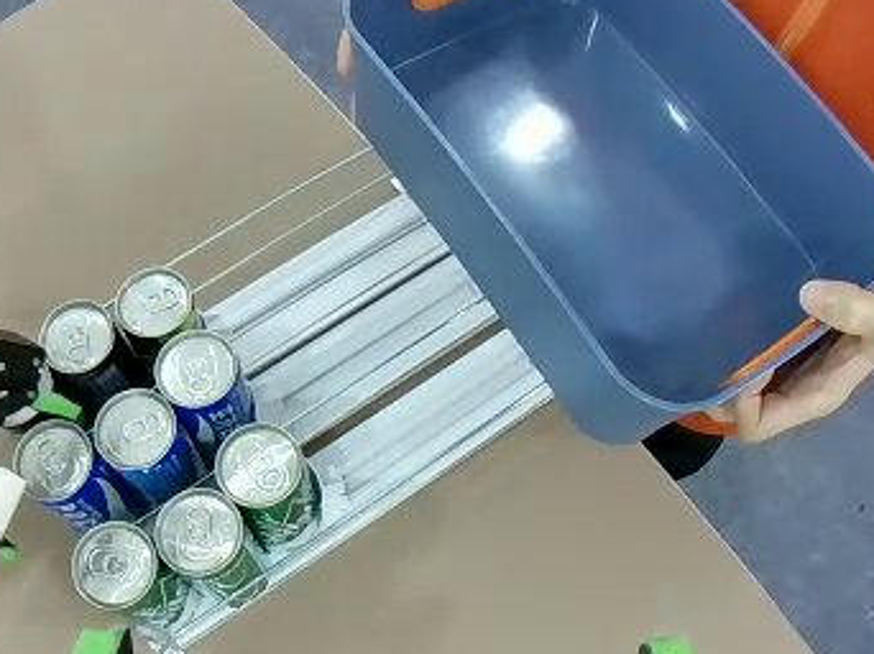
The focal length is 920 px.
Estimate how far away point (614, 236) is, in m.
0.52
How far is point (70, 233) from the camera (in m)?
0.76
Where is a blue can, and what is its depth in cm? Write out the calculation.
Pixel: (141, 440)
Edge pixels: (109, 465), (181, 426)
Size in the image = sqrt((181 - 109)^2 + (465 - 426)^2) = 82 px
True size: about 5.0 cm
Depth = focal length * true size / size in the image = 920 * 5.0 / 82 = 56.1 cm
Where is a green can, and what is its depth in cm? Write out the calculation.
Pixel: (203, 545)
Edge pixels: (168, 566), (247, 536)
Size in the image = sqrt((247 - 168)^2 + (566 - 536)^2) = 85 px
True size: about 4.9 cm
Depth = focal length * true size / size in the image = 920 * 4.9 / 85 = 53.0 cm
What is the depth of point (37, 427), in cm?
54.7
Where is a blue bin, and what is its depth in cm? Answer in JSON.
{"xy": [622, 162], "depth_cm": 53.7}
